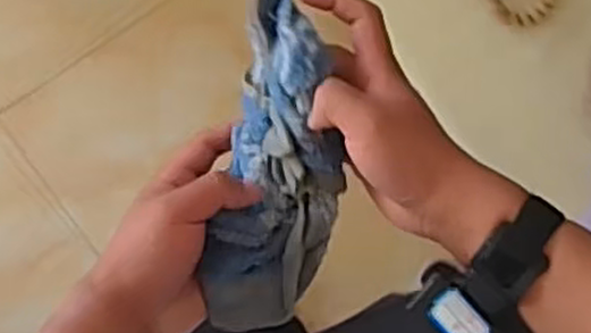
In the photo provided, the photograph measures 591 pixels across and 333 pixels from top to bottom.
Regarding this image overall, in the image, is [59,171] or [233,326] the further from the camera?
[59,171]

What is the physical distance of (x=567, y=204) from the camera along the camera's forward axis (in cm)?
104.8

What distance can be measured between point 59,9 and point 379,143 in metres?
1.217

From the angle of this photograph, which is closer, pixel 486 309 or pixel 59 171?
pixel 486 309

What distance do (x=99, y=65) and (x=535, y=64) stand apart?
0.845m

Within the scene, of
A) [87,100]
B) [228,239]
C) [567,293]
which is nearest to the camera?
[567,293]

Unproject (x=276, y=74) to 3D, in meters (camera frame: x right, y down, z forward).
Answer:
(-0.011, -0.055, 0.524)

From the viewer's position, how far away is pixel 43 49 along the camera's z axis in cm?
158.5

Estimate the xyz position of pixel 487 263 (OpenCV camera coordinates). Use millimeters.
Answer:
(109, 55, 477)

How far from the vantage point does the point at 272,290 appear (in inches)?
22.02

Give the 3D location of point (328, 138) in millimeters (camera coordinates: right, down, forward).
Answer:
(21, -17, 529)

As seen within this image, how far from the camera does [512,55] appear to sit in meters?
1.057

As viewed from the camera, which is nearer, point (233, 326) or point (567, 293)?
point (567, 293)

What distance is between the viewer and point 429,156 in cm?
49.3

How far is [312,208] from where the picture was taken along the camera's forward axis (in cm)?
54.7

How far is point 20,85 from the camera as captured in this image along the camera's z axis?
1.578m

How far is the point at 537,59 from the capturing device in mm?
1052

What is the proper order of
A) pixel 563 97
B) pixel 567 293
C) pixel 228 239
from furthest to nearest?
pixel 563 97 > pixel 228 239 > pixel 567 293

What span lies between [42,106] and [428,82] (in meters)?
0.791

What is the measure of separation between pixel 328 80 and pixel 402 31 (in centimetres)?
59.5

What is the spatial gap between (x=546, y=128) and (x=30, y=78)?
0.939m

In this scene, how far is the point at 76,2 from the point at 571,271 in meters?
1.298

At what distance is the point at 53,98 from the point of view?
5.230 feet
